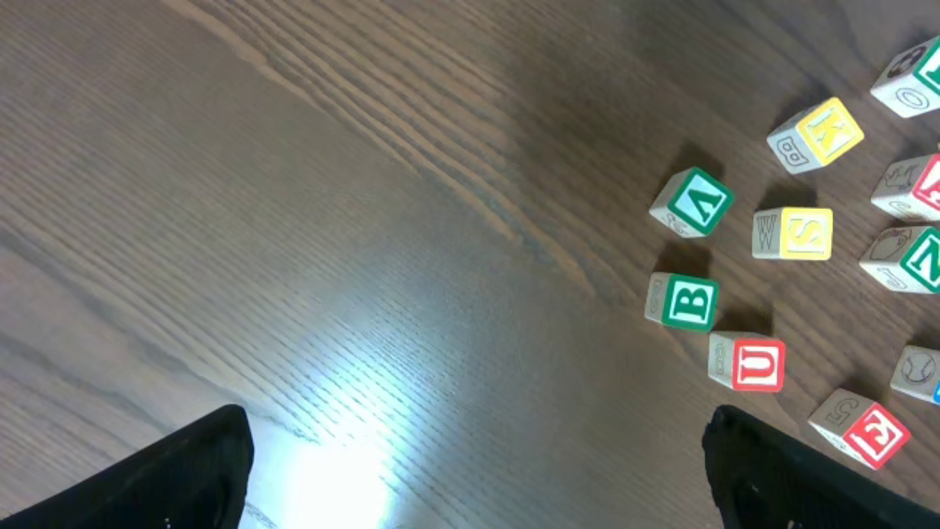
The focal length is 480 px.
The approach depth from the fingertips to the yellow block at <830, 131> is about 211 mm.
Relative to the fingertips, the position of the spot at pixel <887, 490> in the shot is lower.
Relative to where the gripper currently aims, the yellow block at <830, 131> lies 208 mm to the right and 21 mm up.
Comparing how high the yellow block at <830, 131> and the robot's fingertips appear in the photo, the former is higher.
